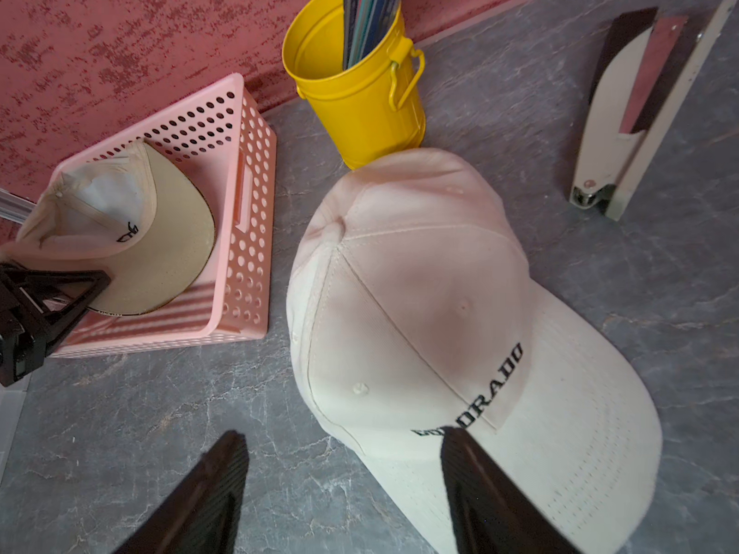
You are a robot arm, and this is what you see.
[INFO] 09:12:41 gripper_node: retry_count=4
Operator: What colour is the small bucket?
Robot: The small bucket is yellow.
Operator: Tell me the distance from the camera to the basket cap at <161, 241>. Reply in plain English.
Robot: Maybe 34.6 centimeters.
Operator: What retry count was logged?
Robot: The logged retry count was 4.
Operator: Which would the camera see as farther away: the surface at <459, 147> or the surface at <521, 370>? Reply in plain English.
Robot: That's the surface at <459, 147>.
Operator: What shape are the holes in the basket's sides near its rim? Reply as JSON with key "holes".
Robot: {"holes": "round"}
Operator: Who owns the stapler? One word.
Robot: Unknown
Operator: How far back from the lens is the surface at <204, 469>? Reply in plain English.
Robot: Approximately 7.5 centimeters.
